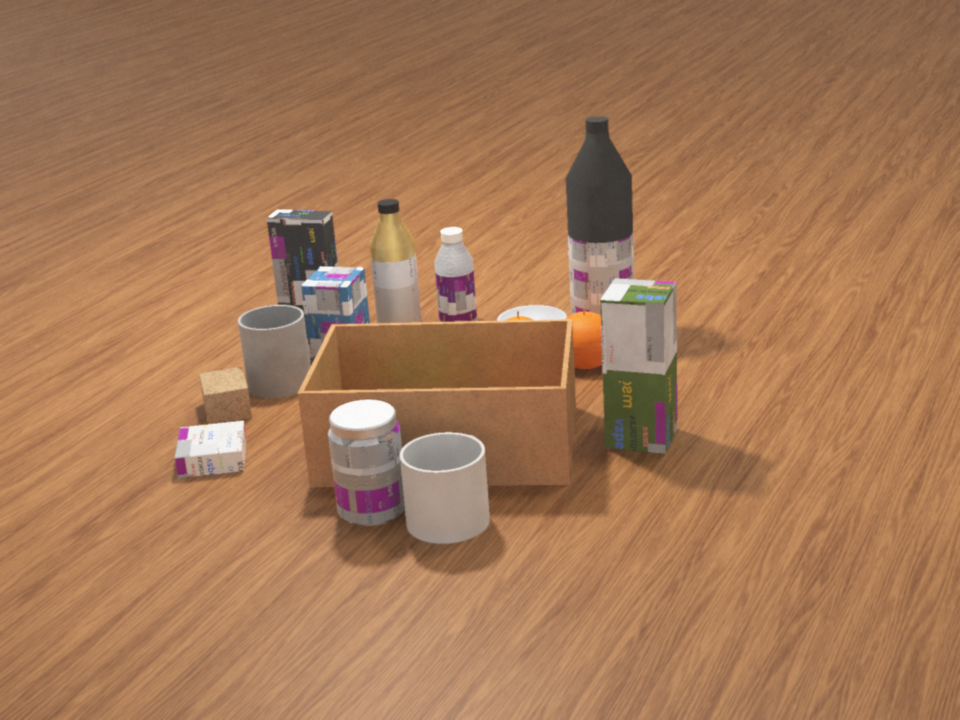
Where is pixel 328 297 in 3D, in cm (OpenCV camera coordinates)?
(-20.3, -8.4, 189.5)

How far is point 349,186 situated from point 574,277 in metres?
0.929

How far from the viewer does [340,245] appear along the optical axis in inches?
95.12

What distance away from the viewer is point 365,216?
2555mm

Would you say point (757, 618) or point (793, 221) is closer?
point (757, 618)

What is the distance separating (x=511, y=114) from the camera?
3.171 metres

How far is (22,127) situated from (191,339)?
1.544 m

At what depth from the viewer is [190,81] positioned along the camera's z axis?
3.715m

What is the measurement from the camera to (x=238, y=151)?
303.0 cm

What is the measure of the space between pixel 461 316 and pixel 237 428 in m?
0.423

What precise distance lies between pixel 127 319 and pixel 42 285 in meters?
0.254

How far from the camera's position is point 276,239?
1.997 m

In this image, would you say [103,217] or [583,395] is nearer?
[583,395]

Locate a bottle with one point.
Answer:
(598, 218)

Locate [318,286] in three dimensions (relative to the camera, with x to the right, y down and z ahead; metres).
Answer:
(-0.216, -0.098, 1.892)

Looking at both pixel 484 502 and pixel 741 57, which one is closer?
pixel 484 502

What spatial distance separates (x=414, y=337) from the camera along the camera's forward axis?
1.756 m

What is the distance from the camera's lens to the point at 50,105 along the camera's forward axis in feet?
11.681
